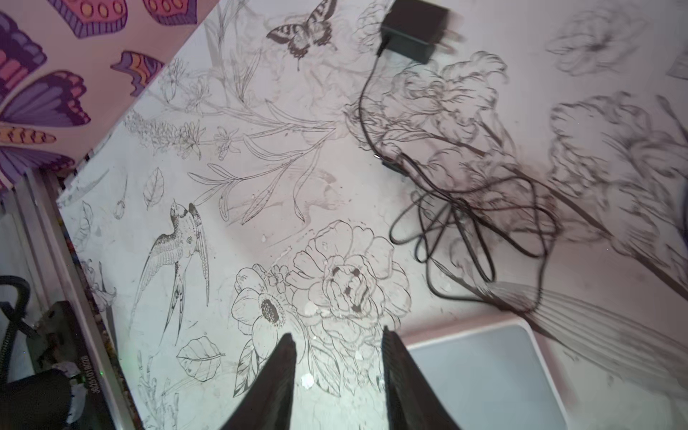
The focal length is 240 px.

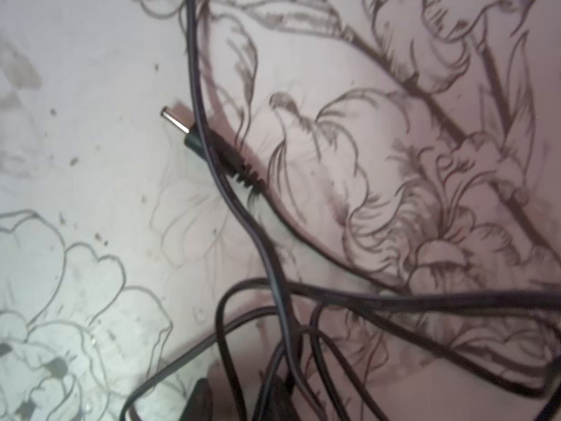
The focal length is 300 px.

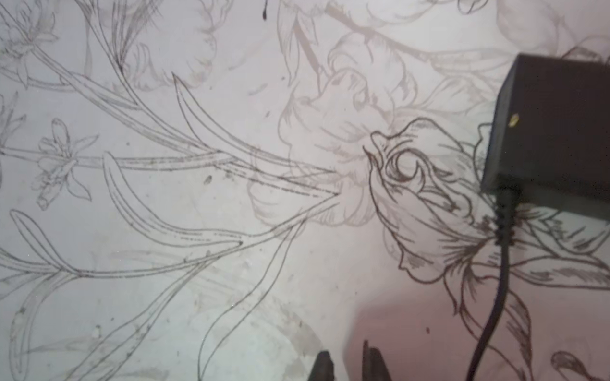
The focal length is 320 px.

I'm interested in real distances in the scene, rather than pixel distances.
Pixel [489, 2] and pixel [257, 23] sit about 9.4 centimetres from each other.
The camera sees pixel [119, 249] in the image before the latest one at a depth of 8.8 centimetres.
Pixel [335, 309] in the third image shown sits 11.1 centimetres from the camera.
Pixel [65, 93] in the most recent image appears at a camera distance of 17.3 centimetres.
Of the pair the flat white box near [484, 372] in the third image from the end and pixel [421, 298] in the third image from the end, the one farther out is pixel [421, 298] in the third image from the end.
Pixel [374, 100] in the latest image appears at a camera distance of 12.0 centimetres.
